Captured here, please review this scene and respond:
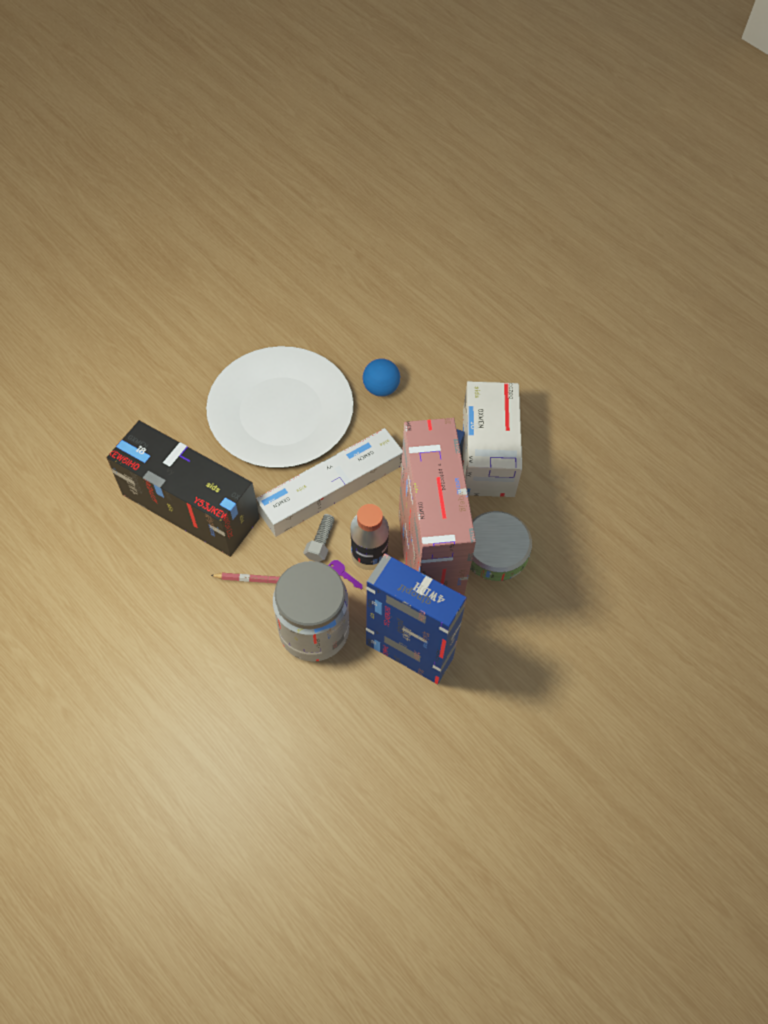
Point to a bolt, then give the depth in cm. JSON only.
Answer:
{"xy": [319, 541], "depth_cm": 125.1}

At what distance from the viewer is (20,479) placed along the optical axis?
4.292 ft

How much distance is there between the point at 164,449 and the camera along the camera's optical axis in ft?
4.012

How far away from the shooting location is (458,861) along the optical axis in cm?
108.8

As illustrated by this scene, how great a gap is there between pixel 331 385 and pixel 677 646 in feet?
1.865

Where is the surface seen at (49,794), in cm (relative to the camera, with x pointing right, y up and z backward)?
(-37.3, -31.5, -111.5)

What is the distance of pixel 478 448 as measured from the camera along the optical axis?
125.9 centimetres

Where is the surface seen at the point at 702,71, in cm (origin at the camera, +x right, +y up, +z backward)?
(54.8, 75.8, -171.9)

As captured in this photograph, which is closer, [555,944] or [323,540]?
[555,944]

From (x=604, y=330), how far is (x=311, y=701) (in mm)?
687

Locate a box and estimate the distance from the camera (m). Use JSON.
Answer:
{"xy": [412, 618], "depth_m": 1.059}

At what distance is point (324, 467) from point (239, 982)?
60.3cm

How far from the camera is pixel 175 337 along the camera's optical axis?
4.673 feet

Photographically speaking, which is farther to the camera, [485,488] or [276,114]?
[276,114]

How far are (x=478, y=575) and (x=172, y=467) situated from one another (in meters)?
0.399

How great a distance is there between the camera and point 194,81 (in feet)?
5.526

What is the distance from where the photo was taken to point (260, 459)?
4.300 ft

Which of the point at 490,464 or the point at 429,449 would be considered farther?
the point at 490,464

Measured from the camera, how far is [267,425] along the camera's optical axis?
4.431 feet
